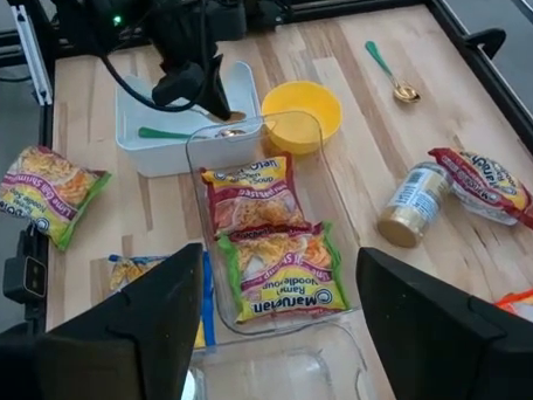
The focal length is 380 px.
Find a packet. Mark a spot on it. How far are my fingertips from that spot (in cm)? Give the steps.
Where the fingertips would meet: pixel (283, 261), depth: about 10.9 cm
Packet: pixel (495, 195), depth: about 46.2 cm
Ahead = object depth - fingertip depth = 46.2 - 10.9 = 35.3 cm
Right of the fingertips: about 29.4 cm
Down from the fingertips: about -1.9 cm
Distance = sqrt(ahead^2 + right^2 + down^2) = sqrt(35.3^2 + 29.4^2 + (-1.9)^2) = 46.0 cm
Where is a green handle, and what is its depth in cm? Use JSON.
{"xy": [372, 49], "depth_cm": 69.3}
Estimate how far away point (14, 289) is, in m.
0.428
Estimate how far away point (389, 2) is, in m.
0.746
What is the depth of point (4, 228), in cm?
144.2
